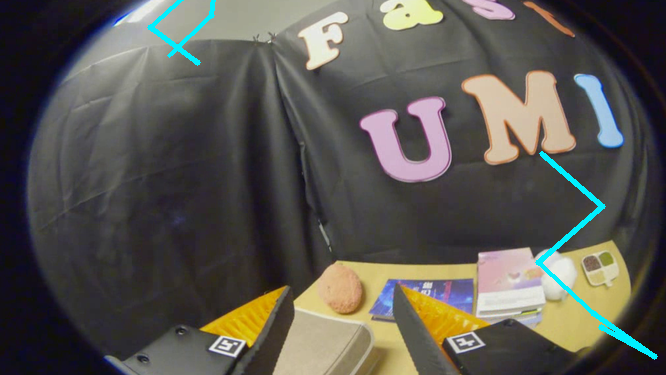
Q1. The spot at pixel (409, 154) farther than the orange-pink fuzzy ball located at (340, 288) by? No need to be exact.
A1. 17 cm

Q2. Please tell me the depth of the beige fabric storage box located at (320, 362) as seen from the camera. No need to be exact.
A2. 22 cm

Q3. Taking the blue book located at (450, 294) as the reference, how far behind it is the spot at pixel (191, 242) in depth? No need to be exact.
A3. 15 cm

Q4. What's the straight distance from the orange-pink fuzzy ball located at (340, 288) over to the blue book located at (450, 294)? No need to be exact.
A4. 30 cm

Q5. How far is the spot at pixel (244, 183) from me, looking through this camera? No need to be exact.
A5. 77 cm

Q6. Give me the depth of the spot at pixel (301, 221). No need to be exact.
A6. 91 cm

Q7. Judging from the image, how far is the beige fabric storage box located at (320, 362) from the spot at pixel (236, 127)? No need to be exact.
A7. 86 cm

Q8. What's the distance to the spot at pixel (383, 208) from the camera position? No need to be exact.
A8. 81 cm

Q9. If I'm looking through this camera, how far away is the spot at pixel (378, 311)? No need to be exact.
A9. 44 cm

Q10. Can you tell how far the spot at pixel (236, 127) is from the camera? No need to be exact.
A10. 76 cm

